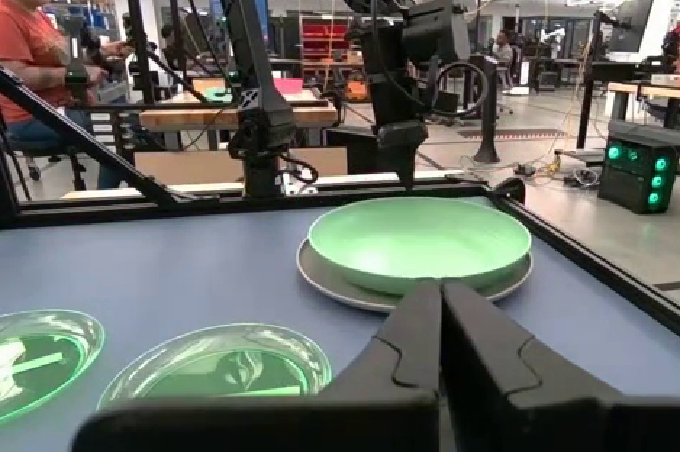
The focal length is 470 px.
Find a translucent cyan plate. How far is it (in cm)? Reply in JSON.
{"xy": [232, 360], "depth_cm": 37.2}
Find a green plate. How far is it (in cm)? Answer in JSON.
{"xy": [396, 241], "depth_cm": 59.8}
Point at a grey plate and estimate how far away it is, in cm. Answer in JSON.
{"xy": [373, 302], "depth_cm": 43.4}
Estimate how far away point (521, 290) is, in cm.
48.5
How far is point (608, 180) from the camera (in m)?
3.753
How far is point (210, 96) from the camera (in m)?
2.152
